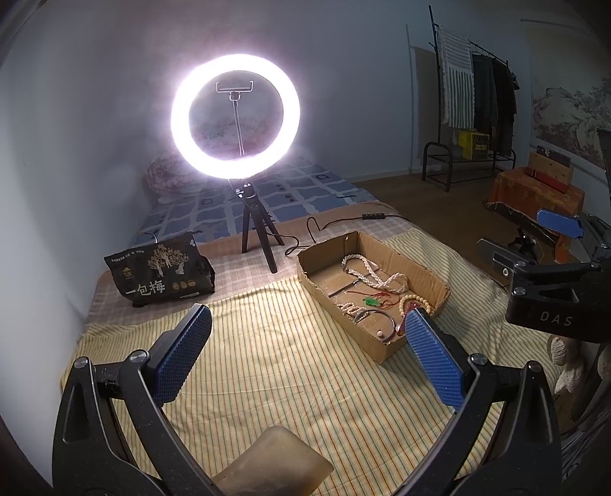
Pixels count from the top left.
How far from the camera would you say the surface at x=434, y=137 is? 2.039m
How far from the camera would you say the surface at x=167, y=346 is? 0.074m
How far from the camera would you say the surface at x=211, y=232 is? 0.752m
How far from the camera would you say the surface at x=380, y=313 is? 0.386m
